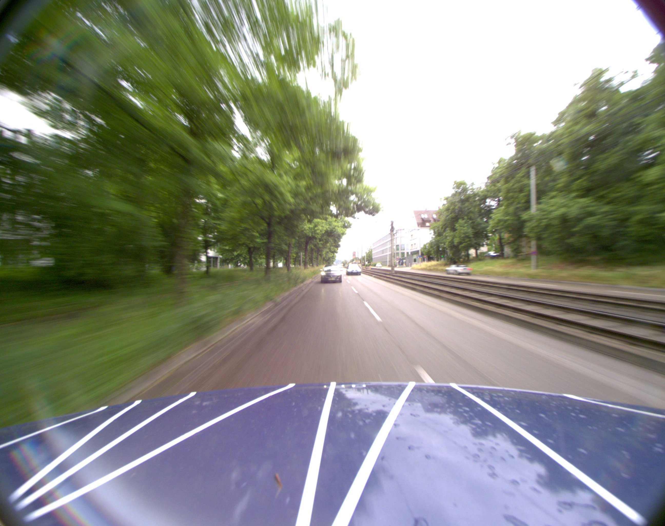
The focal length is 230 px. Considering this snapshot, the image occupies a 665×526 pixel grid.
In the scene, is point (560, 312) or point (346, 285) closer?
point (560, 312)

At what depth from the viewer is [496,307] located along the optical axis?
8751mm

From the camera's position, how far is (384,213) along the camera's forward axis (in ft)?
41.0

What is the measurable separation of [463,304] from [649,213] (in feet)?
57.3

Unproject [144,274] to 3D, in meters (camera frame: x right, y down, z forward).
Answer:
(-8.17, 0.38, 10.05)

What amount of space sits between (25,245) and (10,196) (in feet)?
6.03

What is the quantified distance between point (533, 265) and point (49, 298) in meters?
35.5

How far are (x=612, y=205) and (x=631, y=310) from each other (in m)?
17.6

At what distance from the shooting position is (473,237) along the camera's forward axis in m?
37.1

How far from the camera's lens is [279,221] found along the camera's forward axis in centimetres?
1289

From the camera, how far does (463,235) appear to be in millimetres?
36621

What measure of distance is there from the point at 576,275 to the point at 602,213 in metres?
4.72

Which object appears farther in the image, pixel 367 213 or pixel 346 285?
pixel 346 285

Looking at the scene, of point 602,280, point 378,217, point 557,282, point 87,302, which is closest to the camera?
point 87,302

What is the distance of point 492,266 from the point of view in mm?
30769

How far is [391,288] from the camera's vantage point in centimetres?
1498

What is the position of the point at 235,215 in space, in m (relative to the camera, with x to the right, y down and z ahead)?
(-6.28, -3.16, 14.90)

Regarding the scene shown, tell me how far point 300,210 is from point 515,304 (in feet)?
30.0

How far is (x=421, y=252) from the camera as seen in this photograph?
2177 inches

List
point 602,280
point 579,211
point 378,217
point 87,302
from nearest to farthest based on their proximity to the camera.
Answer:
point 87,302
point 378,217
point 602,280
point 579,211

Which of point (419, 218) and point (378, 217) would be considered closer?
point (378, 217)

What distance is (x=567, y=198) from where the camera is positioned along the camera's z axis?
21.5 meters

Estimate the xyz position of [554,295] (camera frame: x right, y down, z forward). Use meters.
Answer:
(10.51, 1.42, 11.13)
